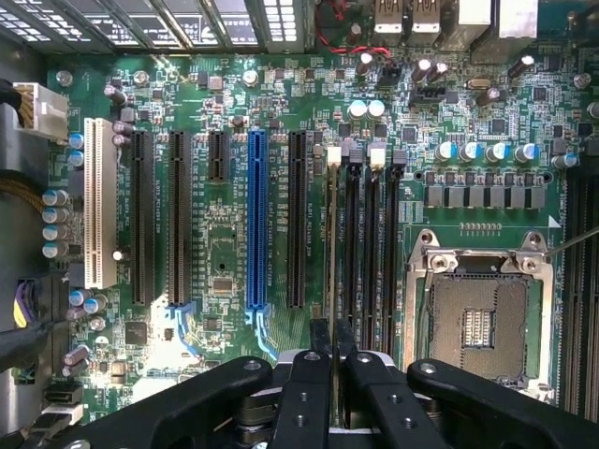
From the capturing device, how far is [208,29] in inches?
7.38

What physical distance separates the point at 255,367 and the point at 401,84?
0.514ft

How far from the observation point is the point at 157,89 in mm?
193

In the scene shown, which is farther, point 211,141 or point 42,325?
point 211,141

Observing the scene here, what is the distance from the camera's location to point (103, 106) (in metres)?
0.193

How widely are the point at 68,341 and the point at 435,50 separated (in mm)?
248

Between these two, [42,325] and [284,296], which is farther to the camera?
[284,296]

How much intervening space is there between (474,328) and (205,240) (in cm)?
14.9

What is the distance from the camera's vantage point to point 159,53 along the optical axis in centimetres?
19.2

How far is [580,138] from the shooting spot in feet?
0.616

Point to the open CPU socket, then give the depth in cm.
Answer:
(479, 319), 19.1 cm

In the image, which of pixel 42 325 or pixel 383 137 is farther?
pixel 383 137

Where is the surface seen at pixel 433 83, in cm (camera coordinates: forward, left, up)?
(18.7, -6.9, 7.4)

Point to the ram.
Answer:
(332, 253)

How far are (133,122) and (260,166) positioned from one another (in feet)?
0.240

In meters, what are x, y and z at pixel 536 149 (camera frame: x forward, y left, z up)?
(0.184, -0.120, 0.040)

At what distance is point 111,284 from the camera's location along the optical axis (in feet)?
0.621

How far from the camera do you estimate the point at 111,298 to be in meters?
0.198

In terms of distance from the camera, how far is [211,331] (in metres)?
0.197
